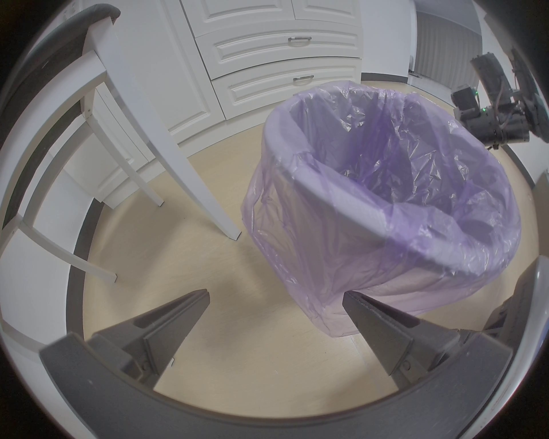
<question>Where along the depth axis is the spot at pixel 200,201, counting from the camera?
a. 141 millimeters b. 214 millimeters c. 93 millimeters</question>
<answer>b</answer>
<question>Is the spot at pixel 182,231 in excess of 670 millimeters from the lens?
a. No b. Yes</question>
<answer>a</answer>
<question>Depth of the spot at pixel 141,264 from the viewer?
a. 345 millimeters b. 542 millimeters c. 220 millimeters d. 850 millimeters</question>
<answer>a</answer>
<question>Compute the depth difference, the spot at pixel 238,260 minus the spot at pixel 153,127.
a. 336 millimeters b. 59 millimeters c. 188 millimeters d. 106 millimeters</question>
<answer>c</answer>
